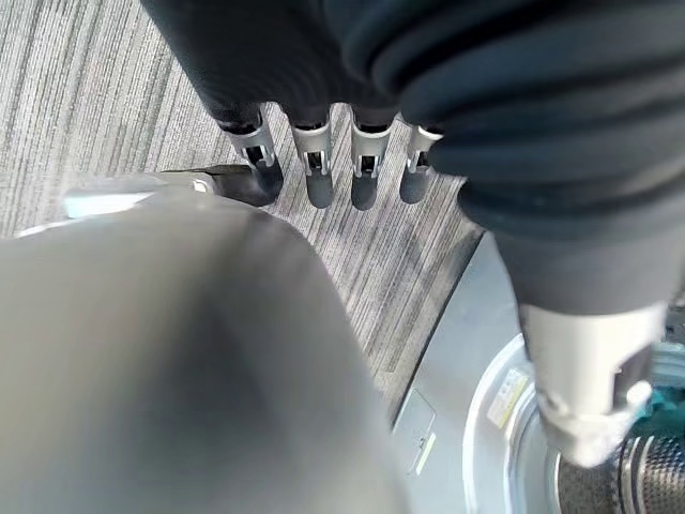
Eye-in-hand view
<question>Who's farther from the camera here, the spot at 572,286 or the spot at 338,263?</question>
<answer>spot at 338,263</answer>
<question>Camera-to-spot at 70,371 range (centimetres)?</question>
<answer>8.9</answer>
<question>Estimate how far from the lens the spot at 214,81 is. (Unit: centimetres)</question>
<answer>8.3</answer>
<question>Is the spot at 521,95 at a shallower depth than the spot at 337,175? (yes/no)</question>
<answer>yes</answer>
